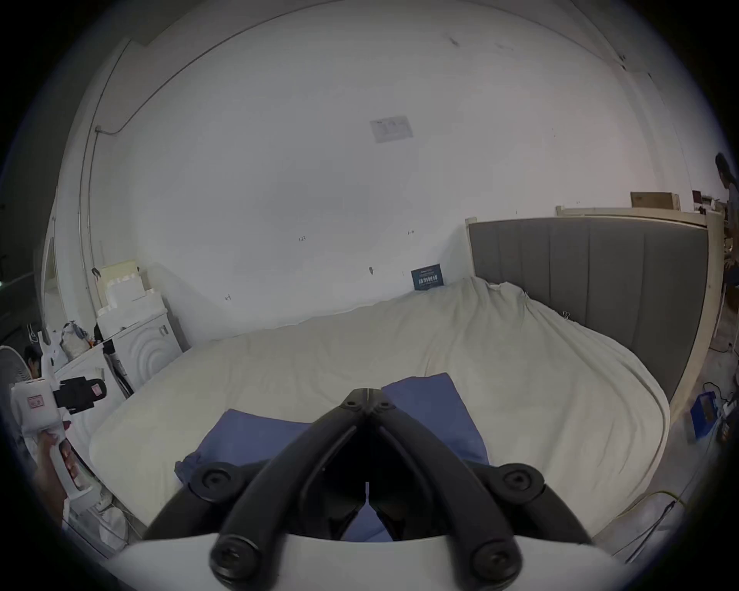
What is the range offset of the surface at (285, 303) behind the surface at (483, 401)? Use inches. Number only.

36.5

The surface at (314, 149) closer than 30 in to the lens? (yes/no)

No.

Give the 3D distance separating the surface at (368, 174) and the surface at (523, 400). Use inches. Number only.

48.2

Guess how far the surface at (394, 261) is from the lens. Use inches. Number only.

48.8

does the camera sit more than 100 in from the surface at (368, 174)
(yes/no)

No.

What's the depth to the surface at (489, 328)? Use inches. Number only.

22.9

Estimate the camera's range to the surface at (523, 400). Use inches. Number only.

12.7

